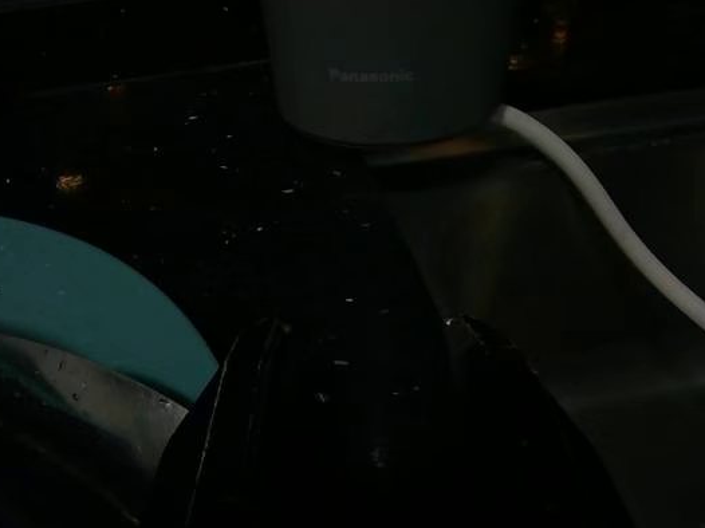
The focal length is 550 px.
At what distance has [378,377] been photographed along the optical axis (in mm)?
143

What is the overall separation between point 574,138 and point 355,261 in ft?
0.58

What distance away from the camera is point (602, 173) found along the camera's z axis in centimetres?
30.6

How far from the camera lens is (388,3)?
20.8cm

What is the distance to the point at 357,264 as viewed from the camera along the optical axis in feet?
0.60

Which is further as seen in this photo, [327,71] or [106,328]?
[327,71]

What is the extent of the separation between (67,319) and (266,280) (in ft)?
0.21

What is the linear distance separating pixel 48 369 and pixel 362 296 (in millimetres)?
91

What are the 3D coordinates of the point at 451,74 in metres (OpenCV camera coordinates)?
(0.041, -0.079, 0.230)

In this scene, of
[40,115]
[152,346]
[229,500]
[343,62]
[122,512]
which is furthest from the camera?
[40,115]

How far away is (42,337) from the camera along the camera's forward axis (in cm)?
12.4

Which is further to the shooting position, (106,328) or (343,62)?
(343,62)

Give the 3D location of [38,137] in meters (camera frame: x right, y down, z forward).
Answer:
(-0.159, -0.064, 0.269)

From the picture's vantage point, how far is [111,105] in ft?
0.95

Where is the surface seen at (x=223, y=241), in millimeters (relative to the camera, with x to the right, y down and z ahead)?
(-47, -8, 196)

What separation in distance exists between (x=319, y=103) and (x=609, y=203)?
159 millimetres

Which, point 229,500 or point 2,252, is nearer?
point 229,500

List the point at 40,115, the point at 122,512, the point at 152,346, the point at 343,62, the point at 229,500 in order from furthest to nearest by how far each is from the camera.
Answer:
1. the point at 40,115
2. the point at 343,62
3. the point at 152,346
4. the point at 122,512
5. the point at 229,500

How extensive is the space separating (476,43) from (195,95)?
153 mm

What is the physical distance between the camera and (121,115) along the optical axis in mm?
280

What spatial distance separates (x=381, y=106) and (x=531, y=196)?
0.12 metres

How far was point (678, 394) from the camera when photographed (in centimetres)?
39.1

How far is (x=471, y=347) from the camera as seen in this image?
101 mm
